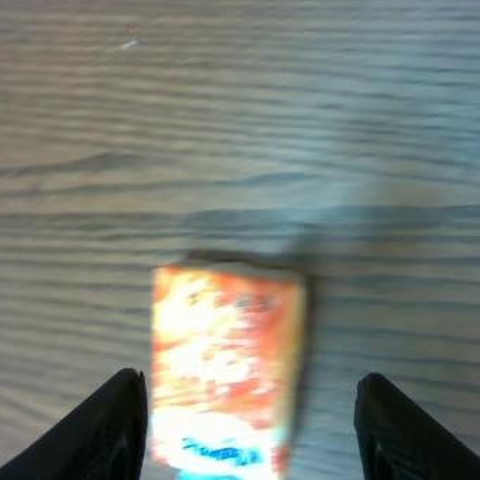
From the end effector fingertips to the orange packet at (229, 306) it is 5.9 cm.
